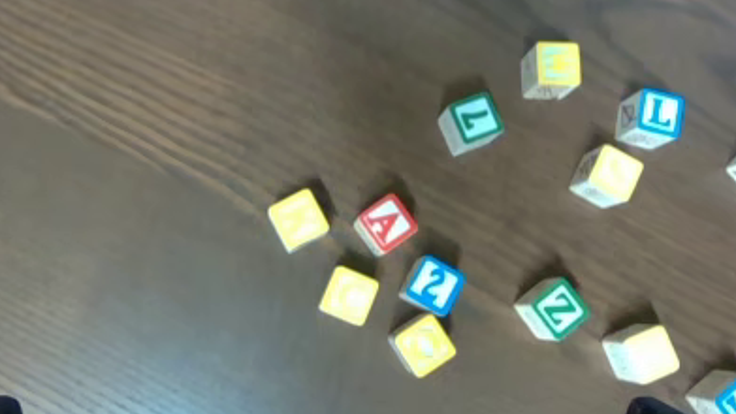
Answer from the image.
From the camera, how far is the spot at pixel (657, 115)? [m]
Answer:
0.435 m or so.
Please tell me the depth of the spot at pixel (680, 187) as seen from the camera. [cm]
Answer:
I'd say 46.2 cm.
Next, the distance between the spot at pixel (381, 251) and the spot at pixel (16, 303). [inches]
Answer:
About 9.6 in, straight-line.
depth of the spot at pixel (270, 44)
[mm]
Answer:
It's 439 mm away.
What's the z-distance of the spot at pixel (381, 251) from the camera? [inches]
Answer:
Somewhere near 15.6 in.
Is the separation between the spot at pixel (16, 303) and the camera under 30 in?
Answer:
Yep.
